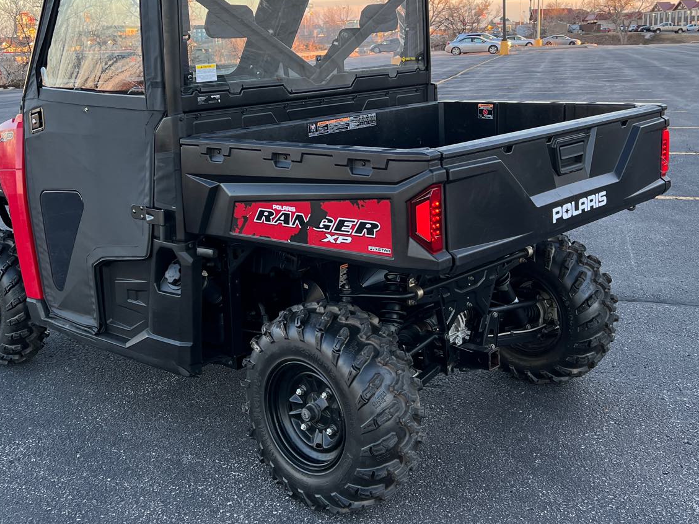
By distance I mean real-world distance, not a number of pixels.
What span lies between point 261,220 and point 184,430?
4.47 feet

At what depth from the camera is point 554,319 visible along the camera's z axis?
13.7 ft

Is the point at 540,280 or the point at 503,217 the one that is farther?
the point at 540,280

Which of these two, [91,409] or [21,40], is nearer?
[91,409]

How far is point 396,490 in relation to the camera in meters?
3.24

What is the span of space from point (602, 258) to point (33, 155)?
457 centimetres

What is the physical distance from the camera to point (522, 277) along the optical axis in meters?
4.20

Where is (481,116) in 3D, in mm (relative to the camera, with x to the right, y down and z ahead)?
(746, -823, 4527)

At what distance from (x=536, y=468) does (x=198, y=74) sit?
223 centimetres

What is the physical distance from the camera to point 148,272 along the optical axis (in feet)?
11.8

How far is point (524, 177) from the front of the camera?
9.98ft

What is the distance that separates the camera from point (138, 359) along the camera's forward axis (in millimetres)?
3693

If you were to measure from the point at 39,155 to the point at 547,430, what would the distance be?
2825 millimetres

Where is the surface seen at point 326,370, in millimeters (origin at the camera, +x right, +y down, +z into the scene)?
(-90, 407, 3081)

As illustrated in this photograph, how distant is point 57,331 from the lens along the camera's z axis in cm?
441

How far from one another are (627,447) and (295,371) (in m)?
1.57

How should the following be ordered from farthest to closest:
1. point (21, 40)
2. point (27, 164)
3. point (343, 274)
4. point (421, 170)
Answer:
point (21, 40), point (27, 164), point (343, 274), point (421, 170)

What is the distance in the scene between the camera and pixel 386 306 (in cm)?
345

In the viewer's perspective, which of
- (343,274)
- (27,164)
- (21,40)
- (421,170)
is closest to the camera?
(421,170)

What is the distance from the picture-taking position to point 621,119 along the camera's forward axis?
3588 millimetres

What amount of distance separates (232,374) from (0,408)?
4.00 feet

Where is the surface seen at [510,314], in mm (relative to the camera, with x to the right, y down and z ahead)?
(834, 265, 4252)
